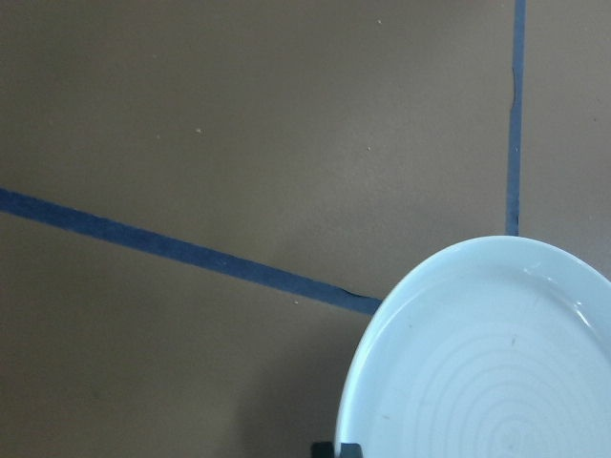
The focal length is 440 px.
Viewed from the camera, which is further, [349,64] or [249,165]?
[349,64]

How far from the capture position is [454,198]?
0.27 m

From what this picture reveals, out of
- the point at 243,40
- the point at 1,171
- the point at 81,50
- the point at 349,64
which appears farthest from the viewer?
the point at 349,64

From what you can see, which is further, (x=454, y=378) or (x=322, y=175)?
(x=322, y=175)

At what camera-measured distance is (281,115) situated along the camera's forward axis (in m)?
0.24

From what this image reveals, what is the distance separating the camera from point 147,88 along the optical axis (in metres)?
0.22

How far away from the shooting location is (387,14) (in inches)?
11.46

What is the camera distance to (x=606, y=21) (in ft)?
1.22

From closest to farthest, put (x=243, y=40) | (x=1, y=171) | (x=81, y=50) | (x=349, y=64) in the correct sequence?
(x=1, y=171), (x=81, y=50), (x=243, y=40), (x=349, y=64)

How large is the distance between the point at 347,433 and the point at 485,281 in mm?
92

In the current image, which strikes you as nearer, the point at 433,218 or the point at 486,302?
the point at 486,302

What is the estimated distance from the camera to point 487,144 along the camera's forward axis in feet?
0.95

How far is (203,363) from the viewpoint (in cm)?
19.6

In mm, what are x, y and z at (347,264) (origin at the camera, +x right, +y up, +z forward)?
(22, -17, 233)

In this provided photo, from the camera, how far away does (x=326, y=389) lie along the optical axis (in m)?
0.21

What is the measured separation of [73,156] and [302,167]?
11.0cm

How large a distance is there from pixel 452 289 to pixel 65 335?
165 mm

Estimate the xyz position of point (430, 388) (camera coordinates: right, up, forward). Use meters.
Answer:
(0.053, -0.067, 0.189)

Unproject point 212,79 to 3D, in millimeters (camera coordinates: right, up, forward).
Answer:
(-50, 81, 236)

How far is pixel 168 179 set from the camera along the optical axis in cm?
21.3

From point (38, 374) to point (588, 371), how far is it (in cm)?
24.6

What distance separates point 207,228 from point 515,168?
20.3cm

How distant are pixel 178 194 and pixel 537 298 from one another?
179 mm
